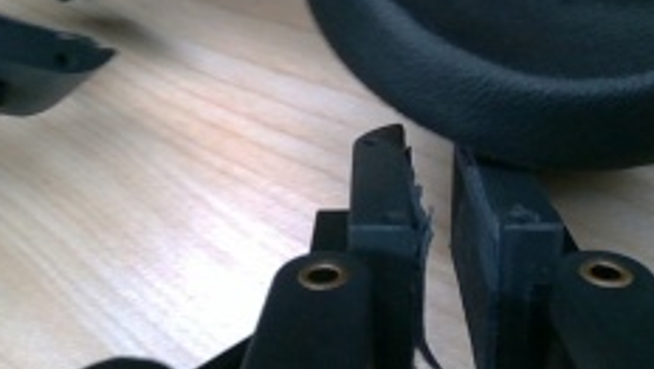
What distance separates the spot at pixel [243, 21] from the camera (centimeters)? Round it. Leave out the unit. 14
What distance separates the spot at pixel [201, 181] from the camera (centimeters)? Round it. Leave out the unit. 14
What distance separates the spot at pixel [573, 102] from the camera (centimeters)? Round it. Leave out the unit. 8
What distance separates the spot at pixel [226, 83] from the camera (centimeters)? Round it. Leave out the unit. 14
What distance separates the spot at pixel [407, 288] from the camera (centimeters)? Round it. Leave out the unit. 7
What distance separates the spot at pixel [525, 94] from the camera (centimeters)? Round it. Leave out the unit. 8
